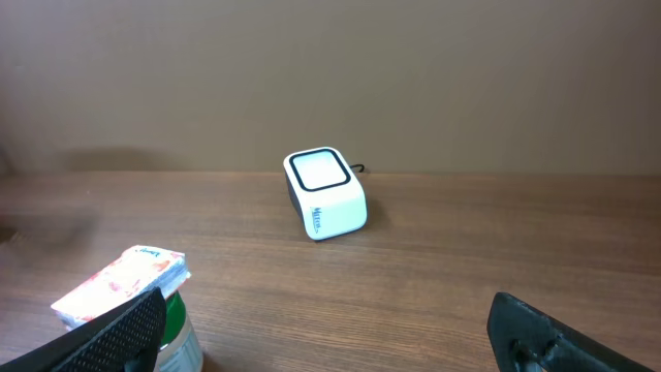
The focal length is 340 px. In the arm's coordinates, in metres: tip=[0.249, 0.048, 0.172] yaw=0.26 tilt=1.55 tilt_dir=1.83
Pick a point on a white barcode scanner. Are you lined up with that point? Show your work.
White barcode scanner: pixel (326, 194)
Spot straight below the gripper: below the image
Error right in the image ≈ -0.012 m
Error up in the image ≈ 0.323 m
Image right, in the arm's axes = (cos(yaw), sin(yaw)) = (cos(0.26), sin(0.26)) = (0.966, 0.257)
Image up, in the arm's axes = (-sin(yaw), cos(yaw)) = (-0.257, 0.966)
Move = error right × image right + error up × image up = -0.012 × (0.966, 0.257) + 0.323 × (-0.257, 0.966) = (-0.095, 0.309) m
Goal = tip + move = (0.249, 0.048) + (-0.095, 0.309) = (0.154, 0.357) m
Distance to move = √((-0.095)² + 0.309²) = 0.323 m
Lined up (within 0.02 m)? 0.323 ≥ 0.02, so no
